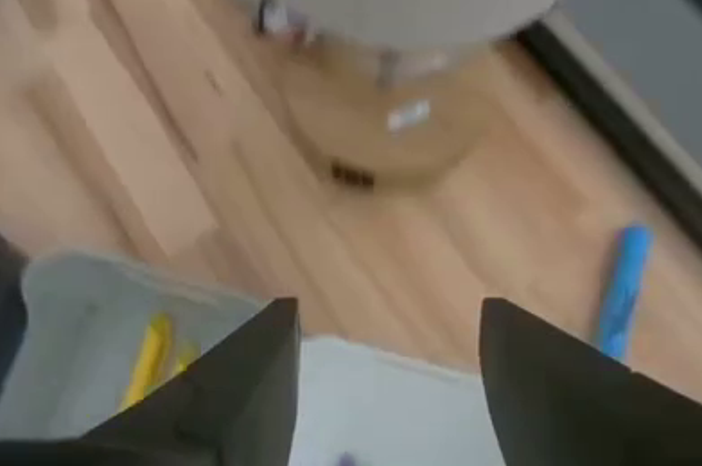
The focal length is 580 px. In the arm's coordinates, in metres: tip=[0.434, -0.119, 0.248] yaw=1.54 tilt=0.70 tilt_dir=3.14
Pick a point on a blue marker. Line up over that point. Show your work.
Blue marker: at (622, 293)
Spot straight below the gripper: (366, 399)
Offset right in the image ≈ 0.161 m
Offset up in the image ≈ 0.063 m
Image right, in the arm's axes = (cos(yaw), sin(yaw)) = (cos(1.54), sin(1.54)) = (0.031, 1.000)
Image up, in the arm's axes = (-sin(yaw), cos(yaw)) = (-1.000, 0.031)
Move = offset right × image right + offset up × image up = 0.161 × (0.031, 1.000) + 0.063 × (-1.000, 0.031) = (-0.058, 0.163) m
Goal = tip + move = (0.434, -0.119) + (-0.058, 0.163) = (0.376, 0.044) m
Distance to move = √((-0.058)² + 0.163²) = 0.173 m
Lined up before the move (within 0.02 m)? 0.173 ≥ 0.02, so no
